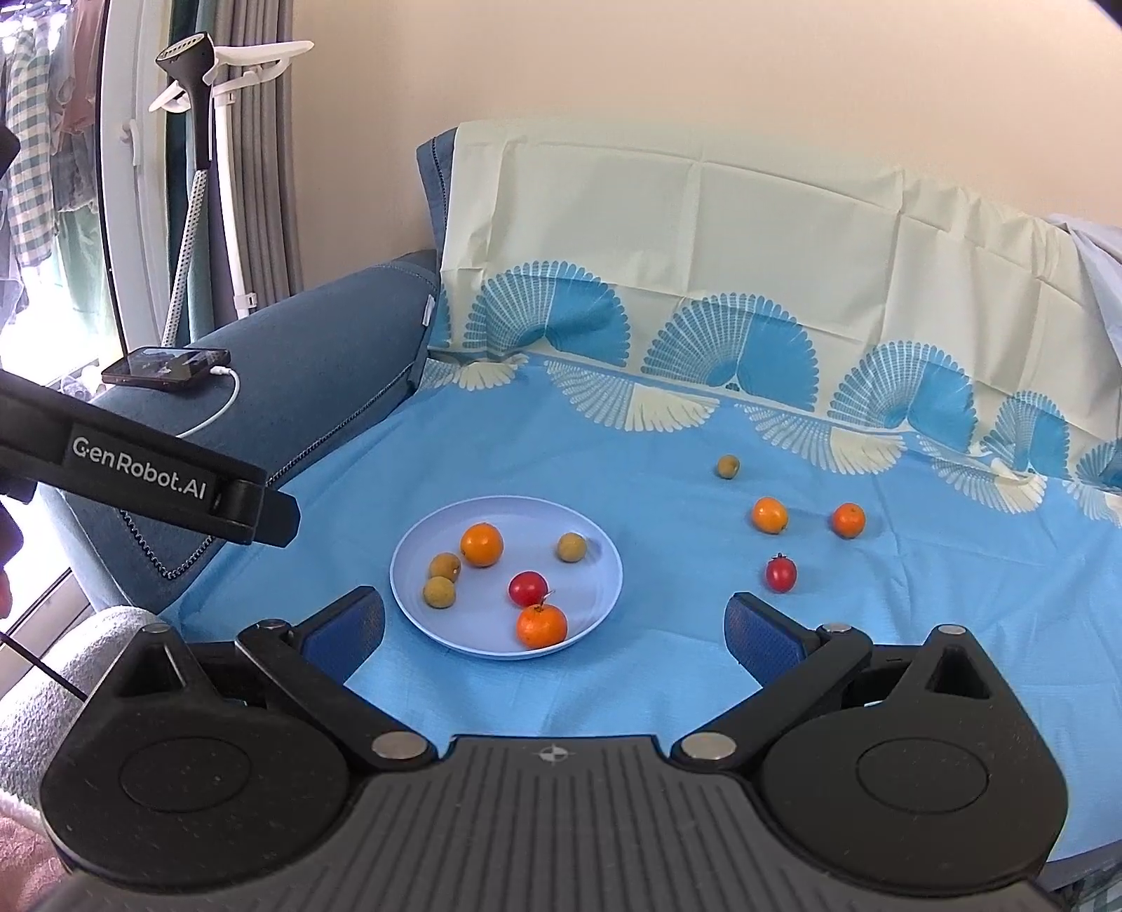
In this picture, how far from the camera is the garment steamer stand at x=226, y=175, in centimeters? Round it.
70 cm
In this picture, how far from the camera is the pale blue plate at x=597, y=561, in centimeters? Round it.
47 cm
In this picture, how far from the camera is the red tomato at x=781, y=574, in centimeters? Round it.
45 cm
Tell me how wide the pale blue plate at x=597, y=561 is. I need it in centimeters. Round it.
20 cm
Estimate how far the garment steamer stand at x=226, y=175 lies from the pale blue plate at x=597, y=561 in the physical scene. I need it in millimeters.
908 mm
